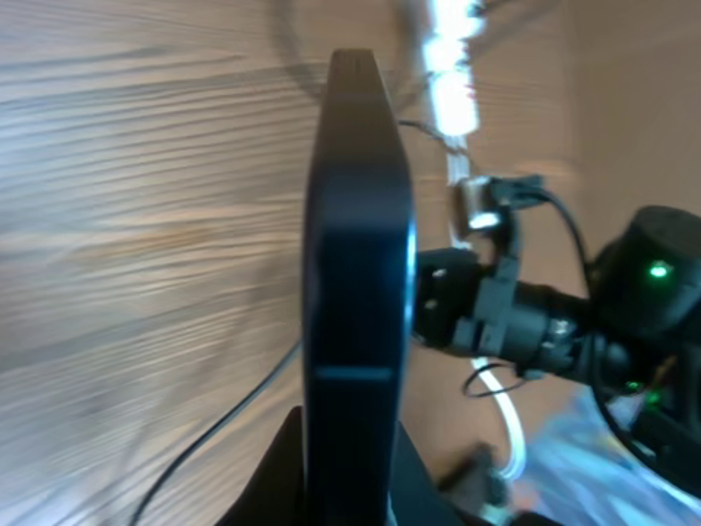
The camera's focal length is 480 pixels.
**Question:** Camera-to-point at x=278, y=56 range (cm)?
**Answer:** 41.4

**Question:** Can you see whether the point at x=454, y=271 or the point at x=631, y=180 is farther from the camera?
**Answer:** point at x=631, y=180

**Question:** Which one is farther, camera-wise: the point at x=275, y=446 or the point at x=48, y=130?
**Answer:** point at x=48, y=130

